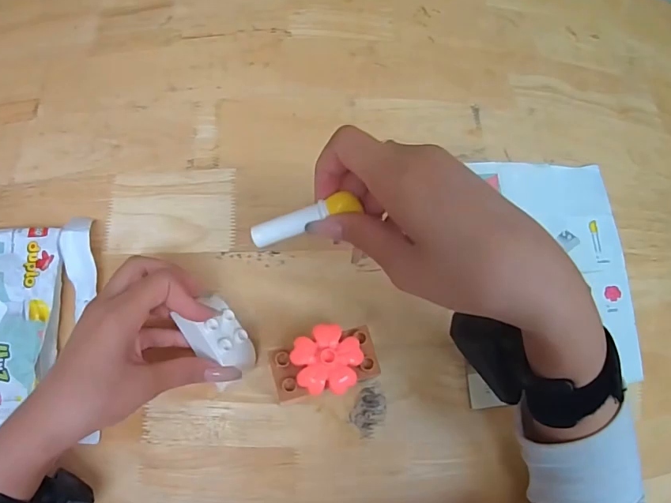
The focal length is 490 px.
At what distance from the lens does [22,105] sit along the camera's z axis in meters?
0.400

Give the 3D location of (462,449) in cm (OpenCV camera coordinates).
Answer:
(10.0, 14.1, 33.1)

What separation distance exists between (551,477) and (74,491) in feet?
0.984

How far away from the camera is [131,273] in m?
0.289

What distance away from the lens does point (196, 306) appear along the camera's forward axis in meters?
0.299

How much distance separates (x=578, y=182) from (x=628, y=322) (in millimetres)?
133

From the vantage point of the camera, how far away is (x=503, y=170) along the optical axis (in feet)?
1.348

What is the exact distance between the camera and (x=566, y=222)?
406 millimetres

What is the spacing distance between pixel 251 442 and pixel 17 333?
195 mm

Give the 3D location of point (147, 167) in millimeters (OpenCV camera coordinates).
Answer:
(-156, -74, 387)

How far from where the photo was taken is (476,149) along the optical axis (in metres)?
0.424

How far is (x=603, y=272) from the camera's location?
39.4 cm

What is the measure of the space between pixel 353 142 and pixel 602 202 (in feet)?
1.012

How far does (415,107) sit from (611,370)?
0.297 meters

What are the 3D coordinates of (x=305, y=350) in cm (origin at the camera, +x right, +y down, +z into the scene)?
(-1.6, 5.6, 27.0)

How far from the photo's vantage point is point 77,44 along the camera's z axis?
43.2cm

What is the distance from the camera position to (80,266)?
0.336 meters

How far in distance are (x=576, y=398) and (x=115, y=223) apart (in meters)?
0.348
